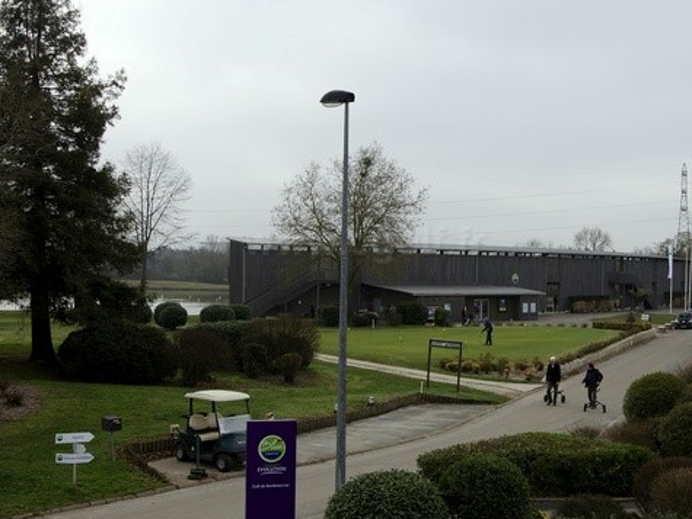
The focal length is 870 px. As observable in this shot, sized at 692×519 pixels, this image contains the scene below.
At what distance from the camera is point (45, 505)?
48.4ft

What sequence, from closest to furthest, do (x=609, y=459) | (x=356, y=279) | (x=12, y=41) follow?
(x=609, y=459) < (x=12, y=41) < (x=356, y=279)

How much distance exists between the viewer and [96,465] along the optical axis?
17609 millimetres

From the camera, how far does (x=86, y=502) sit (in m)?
15.1

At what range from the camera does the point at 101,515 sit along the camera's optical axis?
14.5m

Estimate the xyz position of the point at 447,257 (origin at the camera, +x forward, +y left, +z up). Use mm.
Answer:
(76841, -9042, 193)

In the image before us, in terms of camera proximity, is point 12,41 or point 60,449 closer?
point 60,449

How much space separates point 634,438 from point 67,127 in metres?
21.9

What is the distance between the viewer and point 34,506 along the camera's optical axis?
1462 centimetres

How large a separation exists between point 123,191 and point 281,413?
40.5ft

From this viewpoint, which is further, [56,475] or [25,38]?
[25,38]

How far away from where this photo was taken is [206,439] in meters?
18.4

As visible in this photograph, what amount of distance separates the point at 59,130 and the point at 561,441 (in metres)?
21.8

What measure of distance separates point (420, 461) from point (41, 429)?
10972 mm

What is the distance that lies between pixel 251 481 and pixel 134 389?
1613 centimetres

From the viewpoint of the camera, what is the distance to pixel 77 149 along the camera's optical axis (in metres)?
30.6

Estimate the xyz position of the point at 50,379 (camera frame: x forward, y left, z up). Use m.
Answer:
(29.10, 9.79, -3.98)

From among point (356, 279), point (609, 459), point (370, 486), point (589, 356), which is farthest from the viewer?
point (356, 279)

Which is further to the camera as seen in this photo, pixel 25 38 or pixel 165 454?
pixel 25 38

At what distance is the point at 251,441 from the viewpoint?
40.0ft

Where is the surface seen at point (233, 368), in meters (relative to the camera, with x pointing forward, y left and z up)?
(33.41, 4.28, -4.15)

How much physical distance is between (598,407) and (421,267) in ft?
154

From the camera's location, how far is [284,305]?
66894 millimetres
